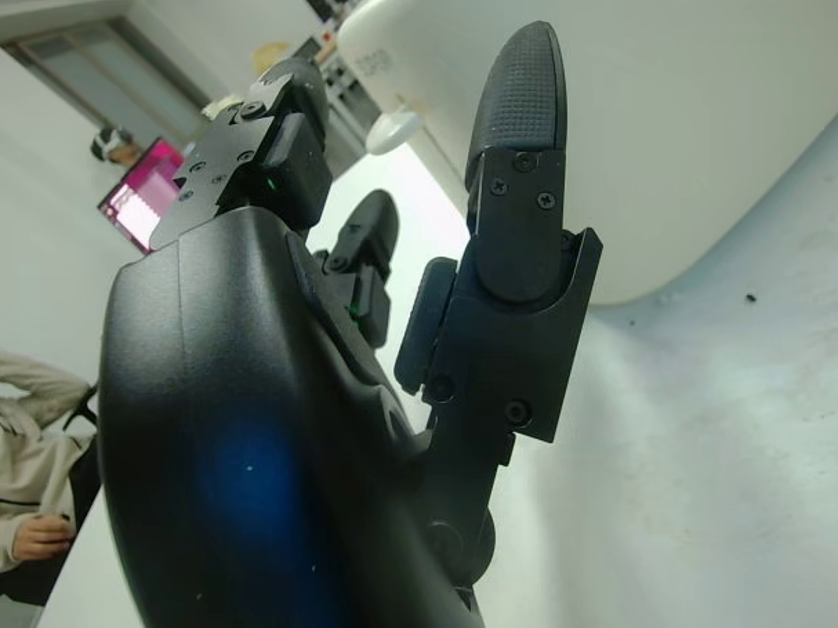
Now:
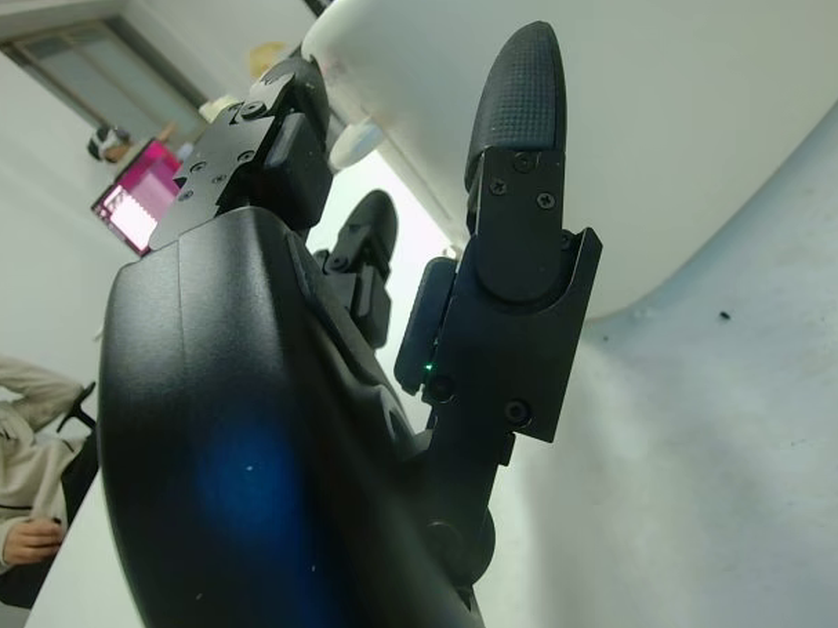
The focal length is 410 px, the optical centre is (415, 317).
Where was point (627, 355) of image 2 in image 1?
[652, 338]
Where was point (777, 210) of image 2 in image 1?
[798, 197]
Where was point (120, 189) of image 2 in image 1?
[127, 188]
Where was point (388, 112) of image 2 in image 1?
[426, 99]
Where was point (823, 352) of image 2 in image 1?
out of view
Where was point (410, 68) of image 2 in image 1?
[448, 55]
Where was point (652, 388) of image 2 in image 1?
[679, 369]
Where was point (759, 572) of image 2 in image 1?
[792, 539]
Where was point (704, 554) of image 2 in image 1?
[737, 524]
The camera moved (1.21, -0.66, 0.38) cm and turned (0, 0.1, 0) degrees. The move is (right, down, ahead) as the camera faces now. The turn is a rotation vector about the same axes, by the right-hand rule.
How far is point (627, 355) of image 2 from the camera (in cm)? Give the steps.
Same point in image 1: (652, 338)
Lens distortion: small
With the camera's turn undone = (652, 338) rotated by (0, -0.1, 0) degrees = (651, 338)
Shift in x = 651 - 627 = 24 px
Pixels from centre = 651 - 415 = 236 px
Depth = (focal length * move right - pixels from centre * move ahead) / shift = (410 * 1.21 - 236 * 0.38) / 24 = (496.1 - 89.68) / 24 = 406.42 / 24 = 16.9 cm
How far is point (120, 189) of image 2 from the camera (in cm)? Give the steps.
Same point in image 1: (127, 188)
Lens distortion: small
With the camera's turn undone = (127, 188) rotated by (0, -0.1, 0) degrees = (126, 188)
Shift in x = 126 - 120 = 6 px, too small to triangulate
Depth by eye ≈ 113.9 cm
